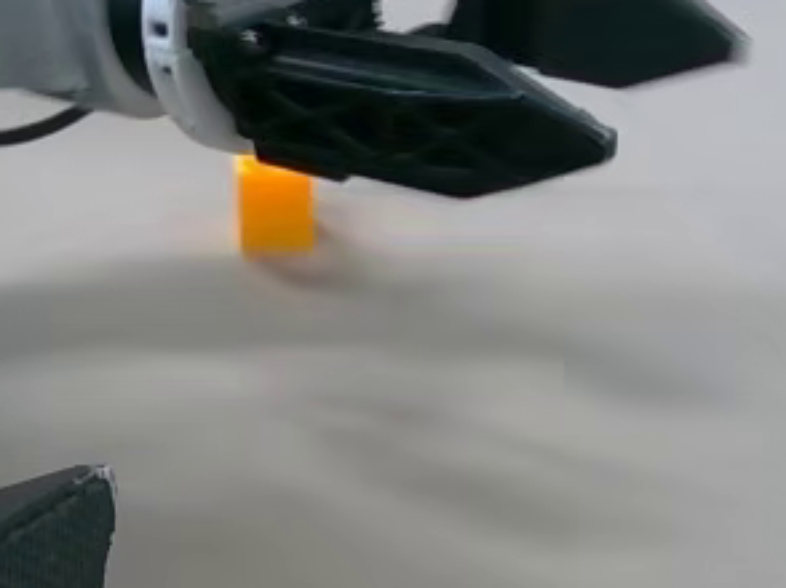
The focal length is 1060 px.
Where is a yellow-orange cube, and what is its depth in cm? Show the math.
Pixel: (279, 204)
Edges: (235, 212), (315, 208)
Apparent span = sqrt((315 - 235)^2 + (212 - 208)^2) = 80 px
True span: about 3.2 cm
Distance = focal length * true span / apparent span = 1060 * 3.2 / 80 = 42.4 cm
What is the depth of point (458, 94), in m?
0.216
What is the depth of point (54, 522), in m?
0.086
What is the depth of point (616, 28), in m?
0.273
